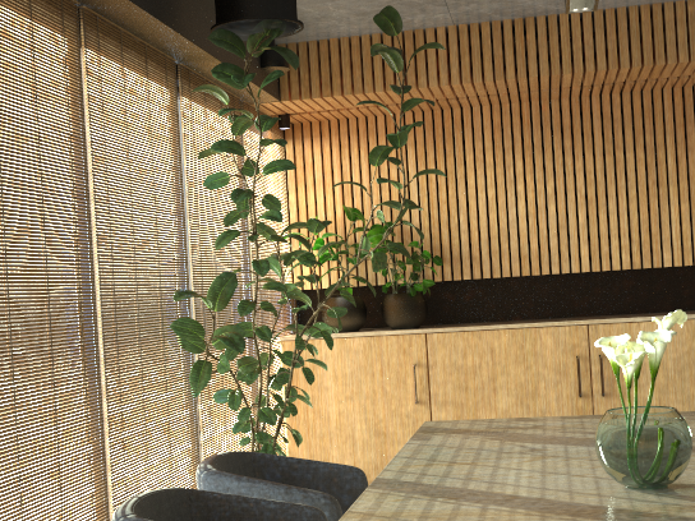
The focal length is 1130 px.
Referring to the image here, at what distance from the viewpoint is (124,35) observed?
19.9 feet

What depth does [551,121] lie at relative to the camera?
954cm

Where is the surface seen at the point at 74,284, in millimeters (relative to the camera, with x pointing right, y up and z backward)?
(-1316, -114, -5428)

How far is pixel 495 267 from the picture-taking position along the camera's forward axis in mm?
9398

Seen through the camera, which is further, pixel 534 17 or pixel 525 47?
pixel 525 47

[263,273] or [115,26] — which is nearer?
[115,26]

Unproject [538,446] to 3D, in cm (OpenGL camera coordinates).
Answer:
(77, -75, -456)

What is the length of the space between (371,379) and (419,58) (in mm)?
2518

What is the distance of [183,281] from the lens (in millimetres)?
6768

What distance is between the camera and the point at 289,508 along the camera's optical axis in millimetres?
4042

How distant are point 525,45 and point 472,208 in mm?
1412

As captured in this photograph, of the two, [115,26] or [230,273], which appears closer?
[115,26]

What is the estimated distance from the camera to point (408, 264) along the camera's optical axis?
9.53m

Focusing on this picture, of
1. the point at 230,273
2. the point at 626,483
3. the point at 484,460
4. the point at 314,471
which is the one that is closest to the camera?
the point at 626,483

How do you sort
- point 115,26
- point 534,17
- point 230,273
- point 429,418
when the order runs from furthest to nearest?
1. point 429,418
2. point 534,17
3. point 230,273
4. point 115,26

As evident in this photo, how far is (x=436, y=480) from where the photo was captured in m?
3.88

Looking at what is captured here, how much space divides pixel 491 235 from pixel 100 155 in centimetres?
449

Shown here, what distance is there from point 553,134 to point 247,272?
2874mm

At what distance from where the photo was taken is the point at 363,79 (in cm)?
856

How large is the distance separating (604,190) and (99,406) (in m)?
5.22

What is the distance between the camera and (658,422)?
3.44 meters

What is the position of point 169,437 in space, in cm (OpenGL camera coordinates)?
(-101, -100, -636)

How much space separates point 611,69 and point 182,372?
376 centimetres
